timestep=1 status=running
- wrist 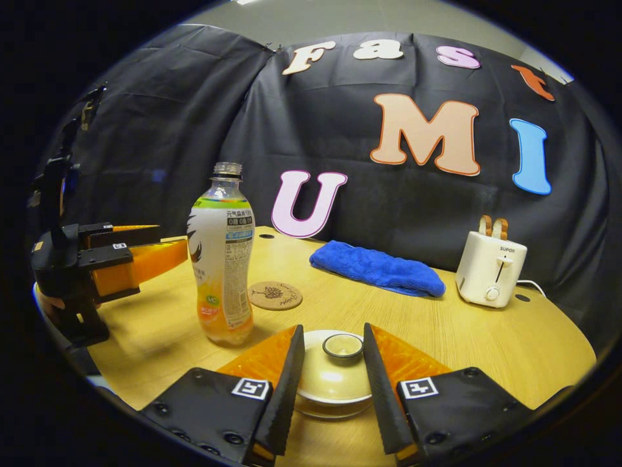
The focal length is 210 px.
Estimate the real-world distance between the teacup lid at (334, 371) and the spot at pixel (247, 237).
126 mm.
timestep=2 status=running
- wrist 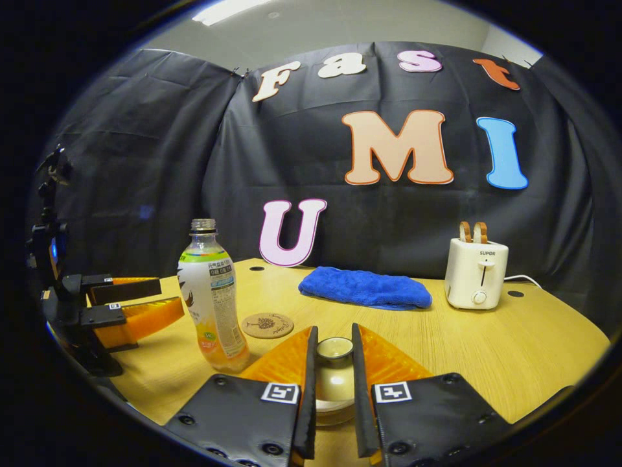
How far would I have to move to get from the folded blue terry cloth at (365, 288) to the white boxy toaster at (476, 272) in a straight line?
256 mm.
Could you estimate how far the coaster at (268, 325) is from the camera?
318 mm.
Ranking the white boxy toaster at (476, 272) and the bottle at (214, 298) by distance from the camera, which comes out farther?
The white boxy toaster.
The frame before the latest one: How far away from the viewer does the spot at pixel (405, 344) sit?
98 mm.
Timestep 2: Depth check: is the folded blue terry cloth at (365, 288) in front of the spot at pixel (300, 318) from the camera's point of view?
No.
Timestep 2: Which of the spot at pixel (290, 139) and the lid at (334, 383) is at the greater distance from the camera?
The spot at pixel (290, 139).
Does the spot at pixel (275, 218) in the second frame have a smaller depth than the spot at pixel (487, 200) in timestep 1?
No.
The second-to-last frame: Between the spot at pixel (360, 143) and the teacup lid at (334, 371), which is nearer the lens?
The teacup lid at (334, 371).
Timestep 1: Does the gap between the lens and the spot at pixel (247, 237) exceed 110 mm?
Yes.
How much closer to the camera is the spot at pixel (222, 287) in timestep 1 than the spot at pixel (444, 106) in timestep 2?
344 mm.
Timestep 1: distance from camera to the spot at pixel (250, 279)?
371 mm.
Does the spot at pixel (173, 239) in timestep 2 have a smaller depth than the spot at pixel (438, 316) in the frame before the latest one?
No.
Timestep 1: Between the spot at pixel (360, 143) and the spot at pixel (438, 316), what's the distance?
634 mm.
